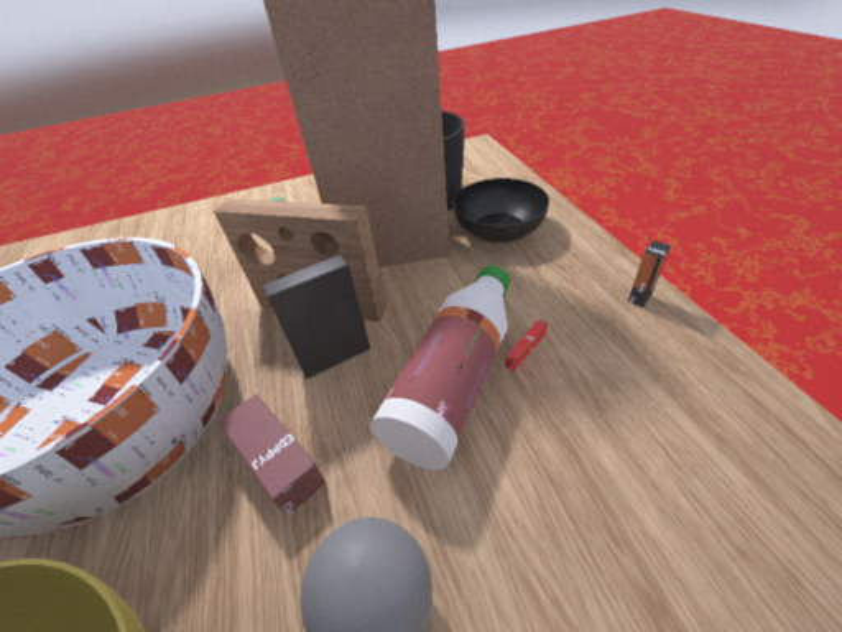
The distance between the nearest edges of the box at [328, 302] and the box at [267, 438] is 4.0 cm.
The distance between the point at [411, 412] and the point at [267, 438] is 10.7 cm.
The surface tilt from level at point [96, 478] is 82°.
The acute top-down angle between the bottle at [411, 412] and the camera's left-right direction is 65°.
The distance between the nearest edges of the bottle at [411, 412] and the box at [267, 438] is 4.2 cm.
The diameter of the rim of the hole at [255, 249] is 3.5 cm.
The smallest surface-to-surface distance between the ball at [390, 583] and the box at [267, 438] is 4.7 cm.
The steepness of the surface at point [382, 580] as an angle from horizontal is 23°.
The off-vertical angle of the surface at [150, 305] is 20°.
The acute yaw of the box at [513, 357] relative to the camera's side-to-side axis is 49°.
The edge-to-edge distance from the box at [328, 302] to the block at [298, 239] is 2.3 cm.
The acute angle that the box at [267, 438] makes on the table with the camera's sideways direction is 46°.
